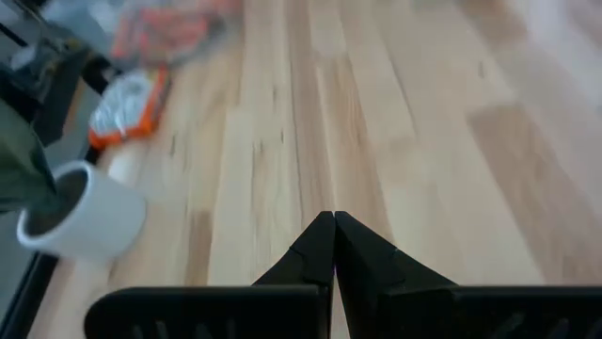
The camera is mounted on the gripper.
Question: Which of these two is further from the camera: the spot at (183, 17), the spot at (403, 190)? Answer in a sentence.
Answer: Seen from the camera, of the spot at (183, 17) and the spot at (403, 190) the further one is the spot at (183, 17).

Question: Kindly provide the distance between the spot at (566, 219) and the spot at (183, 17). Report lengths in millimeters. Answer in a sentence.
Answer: As the crow flies, the spot at (566, 219) to the spot at (183, 17) is 513 millimetres.

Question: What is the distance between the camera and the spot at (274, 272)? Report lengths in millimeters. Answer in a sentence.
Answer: The distance from the camera to the spot at (274, 272) is 64 millimetres.

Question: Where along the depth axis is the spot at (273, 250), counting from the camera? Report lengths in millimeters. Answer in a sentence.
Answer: From the look of it, the spot at (273, 250) is 285 millimetres from the camera.

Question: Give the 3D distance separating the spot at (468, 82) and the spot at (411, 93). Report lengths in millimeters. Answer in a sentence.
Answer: The Euclidean distance from the spot at (468, 82) to the spot at (411, 93) measures 55 millimetres.

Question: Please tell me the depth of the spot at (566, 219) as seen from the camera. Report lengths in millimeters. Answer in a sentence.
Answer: The distance between the lens and the spot at (566, 219) is 216 millimetres.

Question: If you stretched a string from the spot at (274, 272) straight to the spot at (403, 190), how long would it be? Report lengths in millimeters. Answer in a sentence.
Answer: Measured point to point, the spot at (274, 272) and the spot at (403, 190) are 228 millimetres apart.

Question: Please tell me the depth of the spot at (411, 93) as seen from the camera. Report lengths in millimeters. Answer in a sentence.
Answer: The distance from the camera to the spot at (411, 93) is 320 millimetres.

